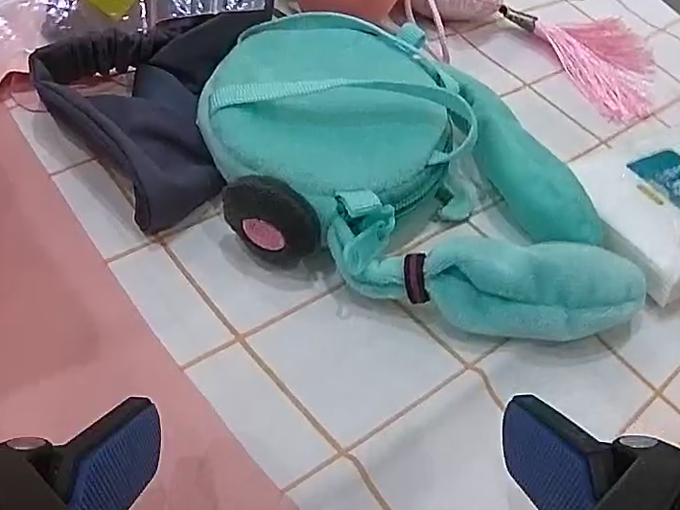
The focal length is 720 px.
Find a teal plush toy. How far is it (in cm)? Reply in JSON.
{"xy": [335, 132], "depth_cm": 25.2}
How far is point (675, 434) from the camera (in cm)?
21.4
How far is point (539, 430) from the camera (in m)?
0.121
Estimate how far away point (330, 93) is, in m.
0.257
